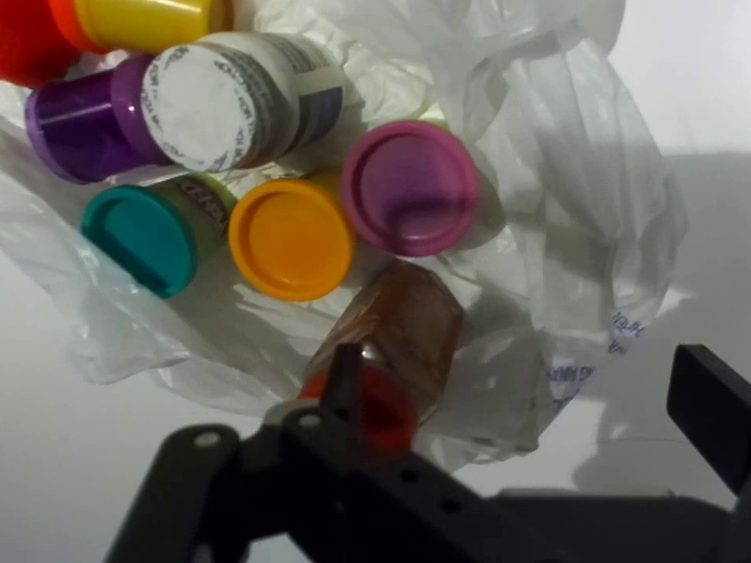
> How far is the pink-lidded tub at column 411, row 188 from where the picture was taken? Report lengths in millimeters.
I'd say 212 mm.
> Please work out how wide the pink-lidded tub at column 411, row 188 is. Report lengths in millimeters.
52 mm
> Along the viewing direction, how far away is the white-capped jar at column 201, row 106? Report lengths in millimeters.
I'd say 181 mm.
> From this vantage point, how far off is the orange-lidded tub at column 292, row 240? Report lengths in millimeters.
Depth: 233 mm.
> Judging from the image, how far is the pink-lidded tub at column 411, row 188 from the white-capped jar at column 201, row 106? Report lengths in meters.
I'd say 0.076 m.
